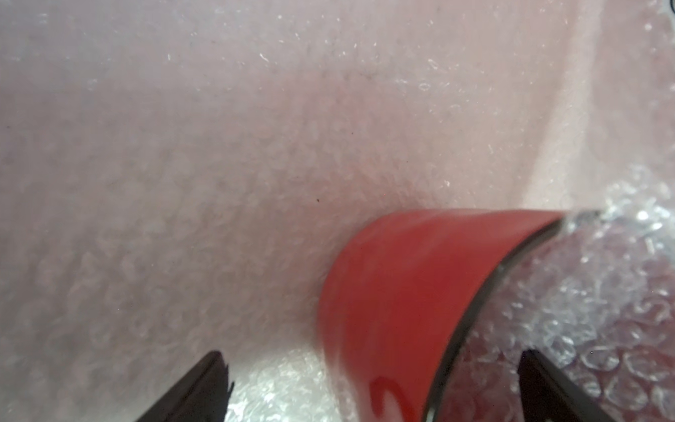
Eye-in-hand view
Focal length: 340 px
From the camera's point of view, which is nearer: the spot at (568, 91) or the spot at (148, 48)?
the spot at (148, 48)
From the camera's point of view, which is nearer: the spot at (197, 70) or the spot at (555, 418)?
the spot at (555, 418)
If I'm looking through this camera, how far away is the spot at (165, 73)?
116 millimetres
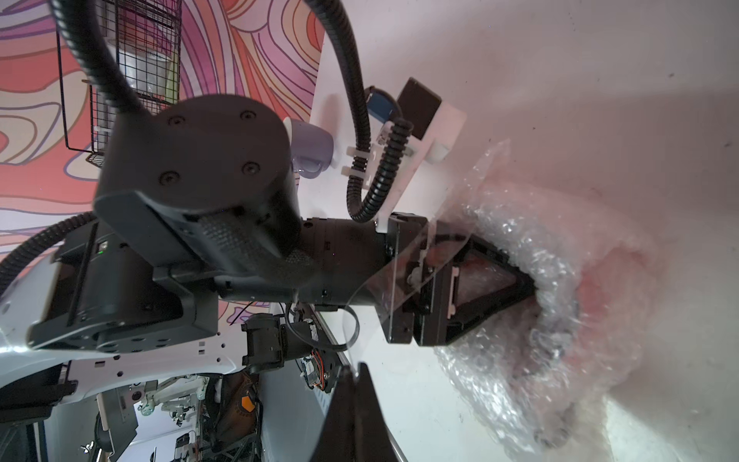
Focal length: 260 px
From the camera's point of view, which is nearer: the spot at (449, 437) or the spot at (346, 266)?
the spot at (346, 266)
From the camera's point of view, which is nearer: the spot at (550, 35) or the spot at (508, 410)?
the spot at (508, 410)
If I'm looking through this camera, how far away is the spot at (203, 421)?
781 millimetres
